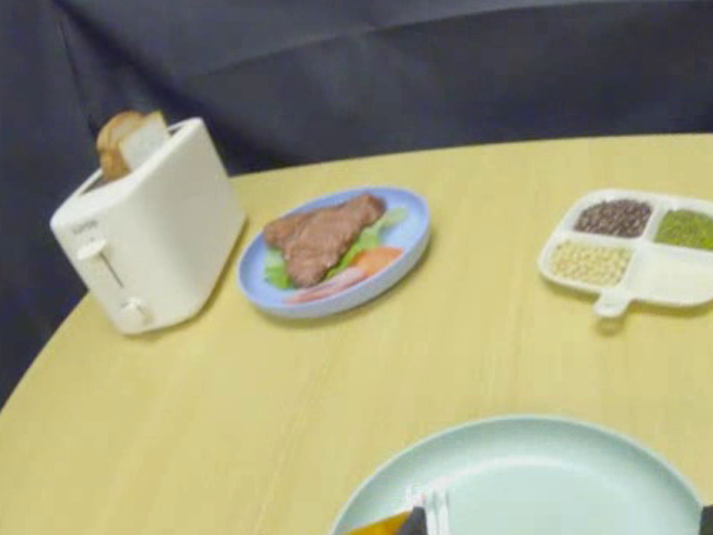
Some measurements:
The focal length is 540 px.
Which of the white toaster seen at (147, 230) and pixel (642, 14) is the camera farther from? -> pixel (642, 14)
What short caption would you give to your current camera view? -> Toaster and plates of food on a table
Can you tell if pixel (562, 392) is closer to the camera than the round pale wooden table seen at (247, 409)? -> yes
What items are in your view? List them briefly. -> A white toaster with bread, a blue plate of food, a divided white tray, a pale green plate, a white fork-like item, a table and a dark cloth.
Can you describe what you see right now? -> I see a pale wooden table with a toaster holding bread, a blue plate of meat and vegetables, a divided white tray of beans or grains, and a pale green plate in front, with a dark cloth behind.
